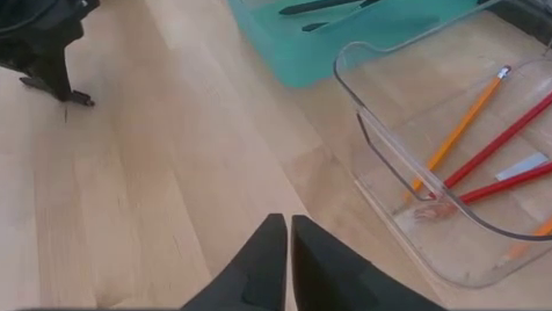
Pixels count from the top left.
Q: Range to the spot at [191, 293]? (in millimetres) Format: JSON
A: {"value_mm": 277}
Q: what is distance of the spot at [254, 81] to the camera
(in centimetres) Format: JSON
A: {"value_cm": 40.8}
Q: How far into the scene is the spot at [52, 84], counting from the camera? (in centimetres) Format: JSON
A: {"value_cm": 39.4}
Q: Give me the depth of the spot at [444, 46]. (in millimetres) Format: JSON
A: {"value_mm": 397}
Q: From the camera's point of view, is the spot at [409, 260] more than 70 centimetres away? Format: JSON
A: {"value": false}
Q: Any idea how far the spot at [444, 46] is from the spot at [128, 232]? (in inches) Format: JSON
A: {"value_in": 14.0}
